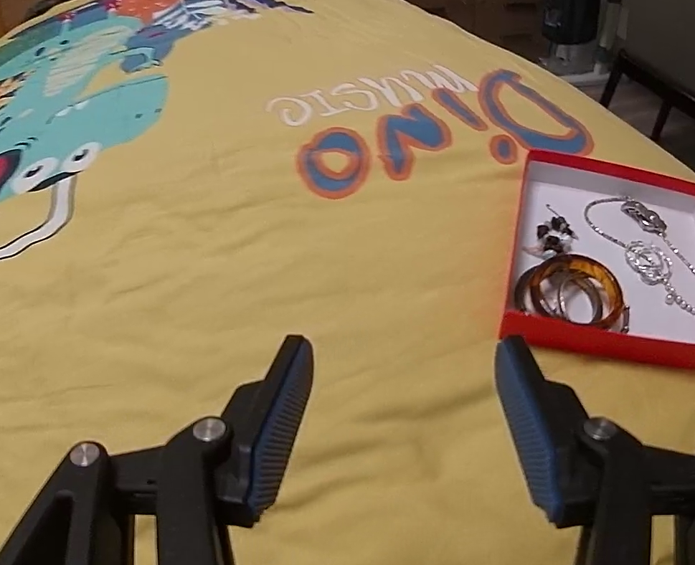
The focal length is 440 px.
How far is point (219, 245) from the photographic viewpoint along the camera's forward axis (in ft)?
1.303

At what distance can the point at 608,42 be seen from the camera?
1.488m

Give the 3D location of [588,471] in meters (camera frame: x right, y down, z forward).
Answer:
(0.043, 0.037, 0.068)

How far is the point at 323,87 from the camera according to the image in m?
0.596

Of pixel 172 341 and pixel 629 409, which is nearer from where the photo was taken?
pixel 629 409

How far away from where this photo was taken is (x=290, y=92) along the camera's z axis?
59.4cm

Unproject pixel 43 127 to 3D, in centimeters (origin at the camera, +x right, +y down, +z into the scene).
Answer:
(-57.3, -25.7, 63.4)

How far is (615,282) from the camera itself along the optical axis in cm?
29.9

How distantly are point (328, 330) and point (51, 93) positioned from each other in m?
0.899

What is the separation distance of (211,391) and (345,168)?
267mm

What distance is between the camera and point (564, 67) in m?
1.605

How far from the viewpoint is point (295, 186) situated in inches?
17.39

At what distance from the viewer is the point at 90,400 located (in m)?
0.306

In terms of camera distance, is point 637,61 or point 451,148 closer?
point 451,148

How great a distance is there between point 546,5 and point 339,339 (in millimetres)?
1743

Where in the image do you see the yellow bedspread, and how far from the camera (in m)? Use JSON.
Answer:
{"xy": [195, 305], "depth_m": 0.357}

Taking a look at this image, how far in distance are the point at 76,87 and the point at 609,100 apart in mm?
1378
